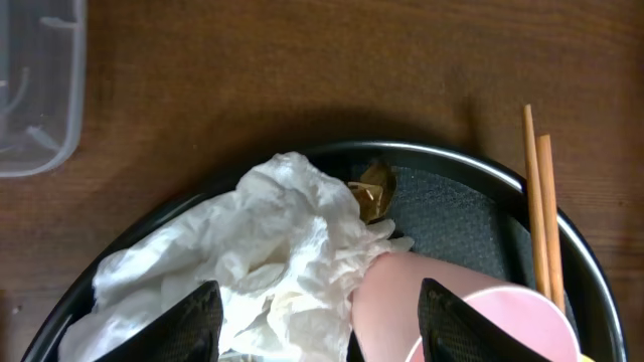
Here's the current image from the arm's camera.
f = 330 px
To centre the round black tray at column 459, row 206 in a zoomed-in view, which direction should the image itself be dragged, right or left?
a. left b. right
Answer: a. left
To get the pink cup at column 510, row 305 centred in the shot as soon as possible, should the camera turn right or left?
a. right b. left
Answer: a. right
